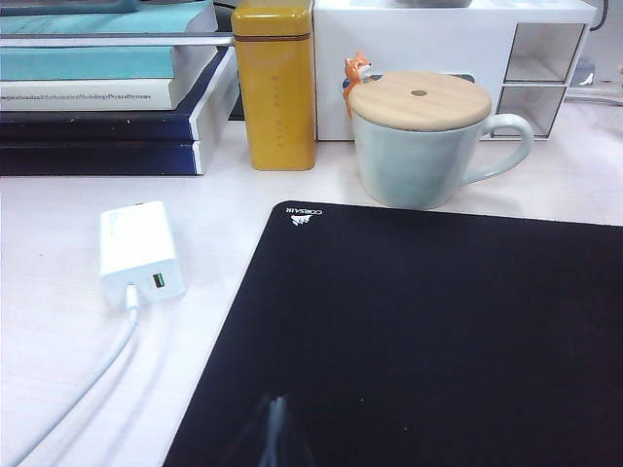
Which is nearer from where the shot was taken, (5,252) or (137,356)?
(137,356)

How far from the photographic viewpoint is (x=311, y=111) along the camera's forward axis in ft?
1.245

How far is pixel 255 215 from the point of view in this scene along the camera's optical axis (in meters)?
0.357

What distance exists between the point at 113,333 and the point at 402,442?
175mm

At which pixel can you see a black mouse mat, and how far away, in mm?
[428,331], 253 mm

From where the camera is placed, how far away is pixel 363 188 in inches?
15.10

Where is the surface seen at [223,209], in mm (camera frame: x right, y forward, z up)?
(-77, 364, 18)

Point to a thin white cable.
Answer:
(88, 384)

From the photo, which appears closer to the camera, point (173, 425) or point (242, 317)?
point (173, 425)

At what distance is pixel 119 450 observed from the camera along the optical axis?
207 millimetres

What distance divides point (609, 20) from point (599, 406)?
0.504m

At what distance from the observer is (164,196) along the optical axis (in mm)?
383

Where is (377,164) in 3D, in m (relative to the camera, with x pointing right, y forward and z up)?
(0.046, 0.338, 0.051)

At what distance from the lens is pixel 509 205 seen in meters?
0.358

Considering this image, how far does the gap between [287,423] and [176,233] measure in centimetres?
18.5

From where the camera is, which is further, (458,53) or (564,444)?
(458,53)

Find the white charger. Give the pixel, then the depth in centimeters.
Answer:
(139, 253), 27.8 centimeters

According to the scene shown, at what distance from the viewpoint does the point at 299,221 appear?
0.340 meters

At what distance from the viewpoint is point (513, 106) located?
0.413m

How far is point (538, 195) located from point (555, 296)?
0.407 feet
